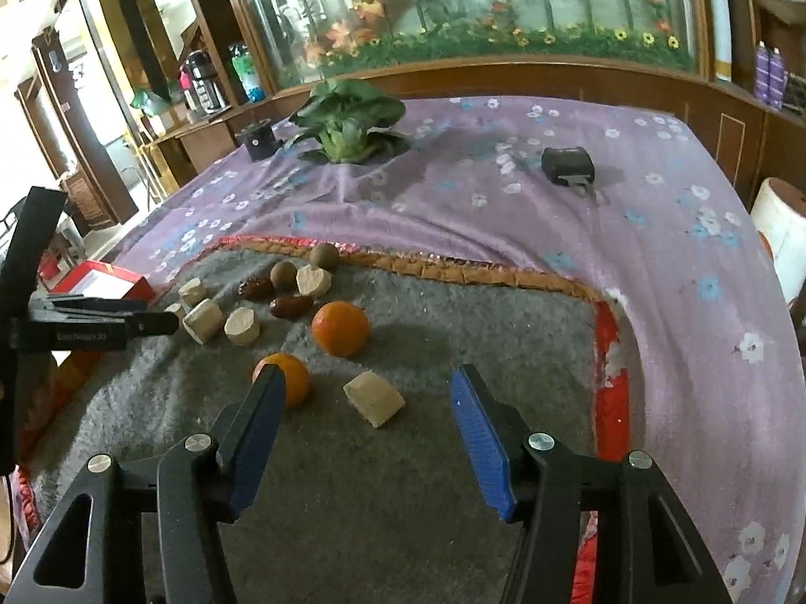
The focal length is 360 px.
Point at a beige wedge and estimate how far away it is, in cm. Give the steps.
Position in the image: (375, 401)
Edges: (355, 377), (392, 417)
Apparent span = √((392 - 355)² + (417 - 377)²) = 54 px
Real span ≈ 2.7 cm
Distance from the camera = focal length × real span / apparent span = 360 × 2.7 / 54 = 18.0 cm
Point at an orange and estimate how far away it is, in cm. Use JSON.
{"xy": [294, 381], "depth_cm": 19.0}
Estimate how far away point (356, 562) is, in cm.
12.4
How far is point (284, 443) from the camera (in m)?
0.183
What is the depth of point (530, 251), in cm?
24.6
